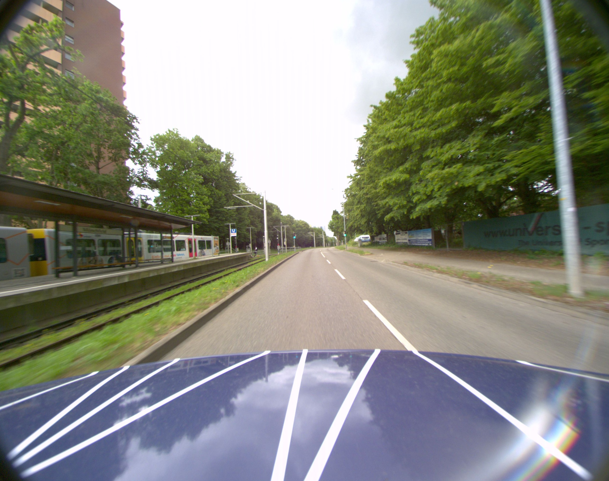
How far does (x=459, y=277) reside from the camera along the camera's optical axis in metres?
7.72

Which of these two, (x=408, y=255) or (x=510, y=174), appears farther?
(x=408, y=255)

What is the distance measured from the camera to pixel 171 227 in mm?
15102

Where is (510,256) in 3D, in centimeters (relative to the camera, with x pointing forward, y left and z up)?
(1087, -1044, -67)

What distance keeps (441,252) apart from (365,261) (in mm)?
6250

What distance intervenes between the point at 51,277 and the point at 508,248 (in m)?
23.7

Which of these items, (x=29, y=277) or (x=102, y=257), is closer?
(x=29, y=277)

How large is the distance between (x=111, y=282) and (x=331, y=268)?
33.8 feet

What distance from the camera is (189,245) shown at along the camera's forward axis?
2302 centimetres

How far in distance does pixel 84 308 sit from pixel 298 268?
934 cm

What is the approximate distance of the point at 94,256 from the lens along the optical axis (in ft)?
45.0

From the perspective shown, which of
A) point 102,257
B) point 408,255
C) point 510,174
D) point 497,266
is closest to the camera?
point 510,174

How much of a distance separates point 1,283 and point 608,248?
2429 cm

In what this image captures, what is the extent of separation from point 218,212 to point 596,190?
4050 centimetres

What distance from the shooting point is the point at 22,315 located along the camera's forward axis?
6374mm

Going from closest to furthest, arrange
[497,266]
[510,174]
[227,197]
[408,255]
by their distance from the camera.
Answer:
[510,174]
[497,266]
[408,255]
[227,197]

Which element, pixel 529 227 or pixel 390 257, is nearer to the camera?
pixel 529 227

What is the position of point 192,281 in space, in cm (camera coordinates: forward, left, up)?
(1331, 705, -243)

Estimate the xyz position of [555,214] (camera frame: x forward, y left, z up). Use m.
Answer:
(9.16, -10.71, 1.23)

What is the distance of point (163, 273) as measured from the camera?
1168 centimetres

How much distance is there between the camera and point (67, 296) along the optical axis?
6.98 metres

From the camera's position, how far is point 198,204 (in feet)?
106

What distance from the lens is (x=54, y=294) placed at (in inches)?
260
